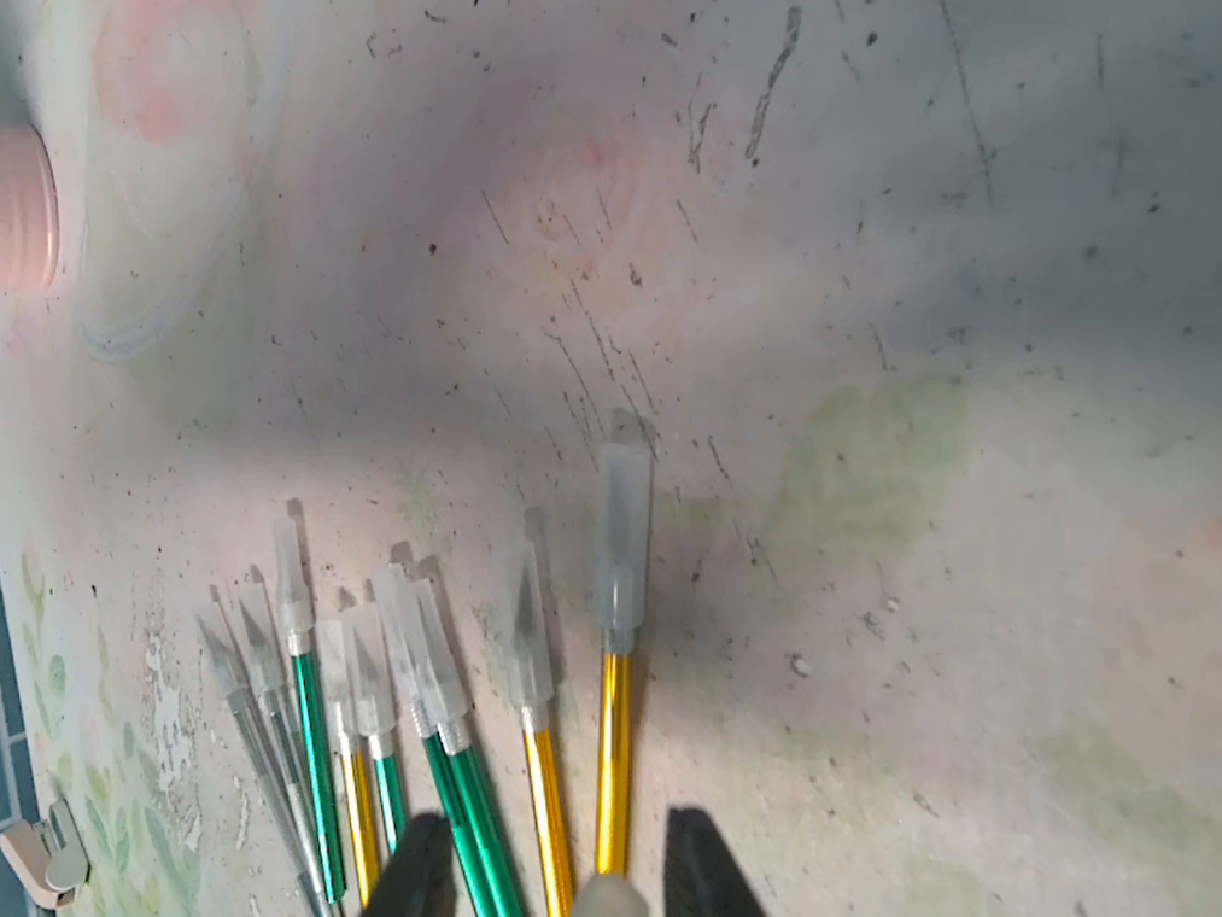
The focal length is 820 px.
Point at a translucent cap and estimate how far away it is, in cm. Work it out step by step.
Pixel: (626, 461)
Edge pixels: (618, 652), (625, 443)
Span in pixels = √((625 - 618)² + (652 - 443)²) = 209 px
True span ≈ 5.0 cm
Distance = focal length × true span / span in pixels = 820 × 5.0 / 209 = 19.6 cm
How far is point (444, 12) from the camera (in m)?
0.228
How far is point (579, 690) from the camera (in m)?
0.224
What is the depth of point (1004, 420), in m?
0.144
